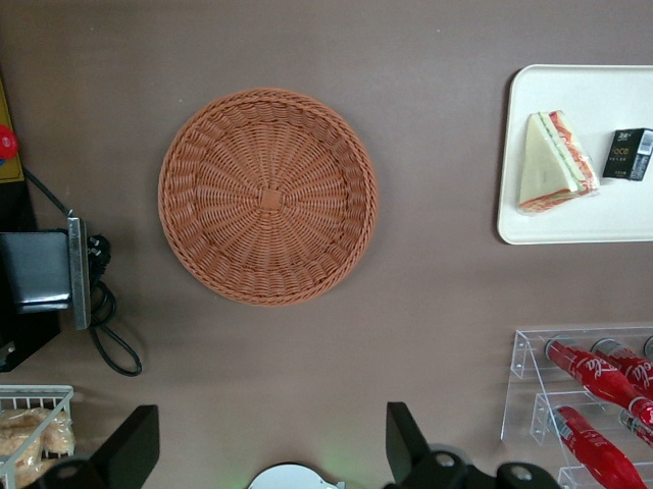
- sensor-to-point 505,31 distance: 55.6 cm
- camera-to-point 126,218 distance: 57.5 cm
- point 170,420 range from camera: 66.6 cm
